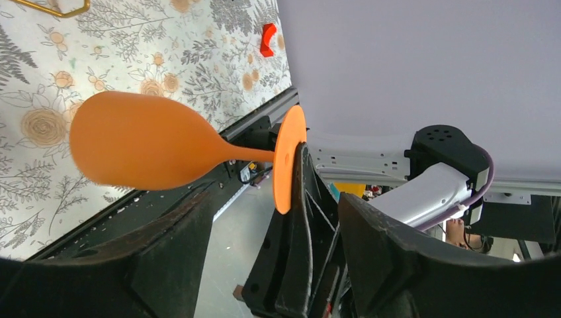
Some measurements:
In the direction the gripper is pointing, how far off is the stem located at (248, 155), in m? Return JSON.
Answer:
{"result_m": 0.055}
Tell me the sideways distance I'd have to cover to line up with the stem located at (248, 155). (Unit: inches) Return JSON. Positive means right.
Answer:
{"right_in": -0.9}
